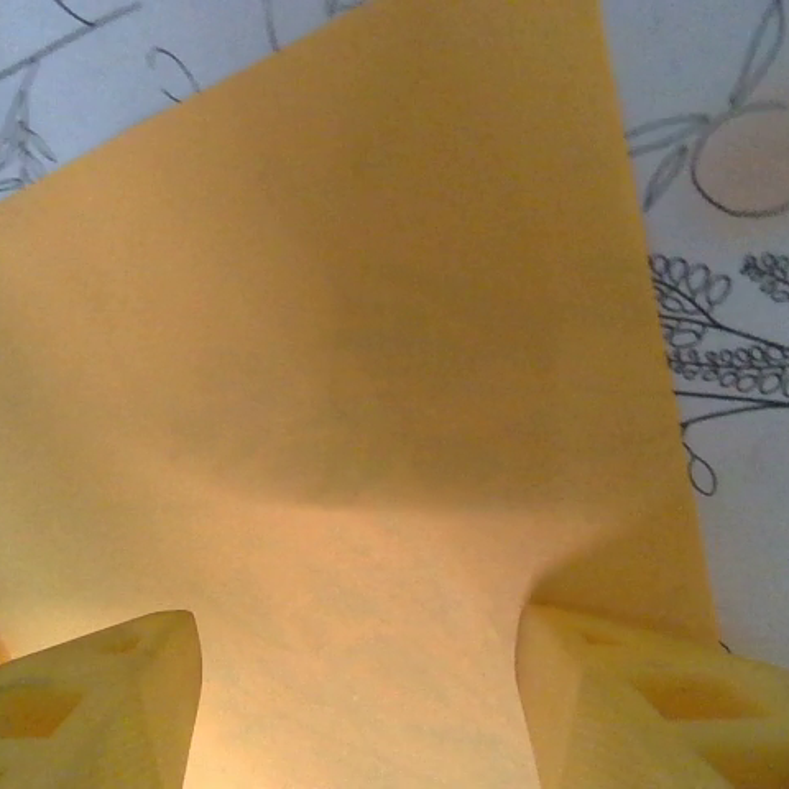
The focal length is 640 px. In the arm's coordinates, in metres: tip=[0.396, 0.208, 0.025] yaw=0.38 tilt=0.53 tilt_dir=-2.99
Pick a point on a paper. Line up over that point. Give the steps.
Paper: at (217, 385)
Where the gripper would land: (394, 595)
Error right in the image ~ -0.032 m
Error up in the image ~ 0.031 m
Image right, in the arm's axes = (cos(yaw), sin(yaw)) = (cos(0.38), sin(0.38)) = (0.929, 0.371)
Image up, in the arm's axes = (-sin(yaw), cos(yaw)) = (-0.371, 0.929)
Move = error right * image right + error up * image up = -0.032 * (0.929, 0.371) + 0.031 * (-0.371, 0.929) = (-0.041, 0.017) m
Goal = tip + move = (0.396, 0.208) + (-0.041, 0.017) = (0.355, 0.225) m
Distance to move = sqrt((-0.041)**2 + 0.017**2) = 0.044 m
Lined up to begin with (within 0.02 m)? 0.044 >= 0.02, so no
